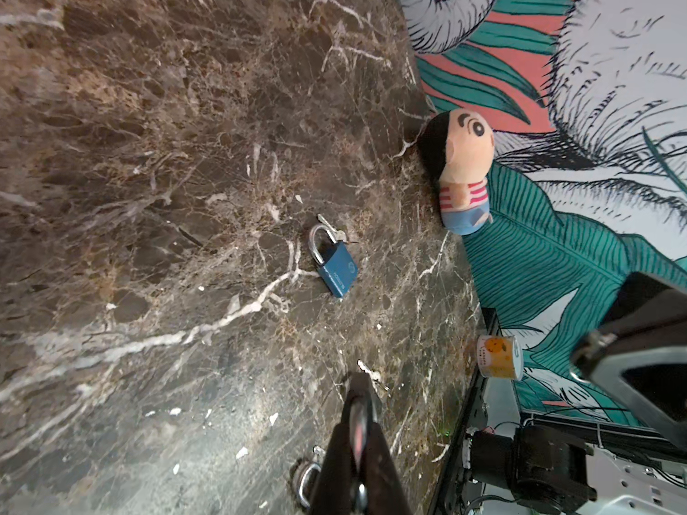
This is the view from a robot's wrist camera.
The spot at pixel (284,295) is 0.0 cm above the table.
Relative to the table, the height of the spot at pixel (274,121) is 0.0 cm.
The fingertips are 13.2 cm off the table.
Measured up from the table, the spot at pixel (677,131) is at 30.2 cm.
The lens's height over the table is 19.7 cm.
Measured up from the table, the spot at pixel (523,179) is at 10.6 cm.
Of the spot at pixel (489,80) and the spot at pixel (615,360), the spot at pixel (615,360) is higher.
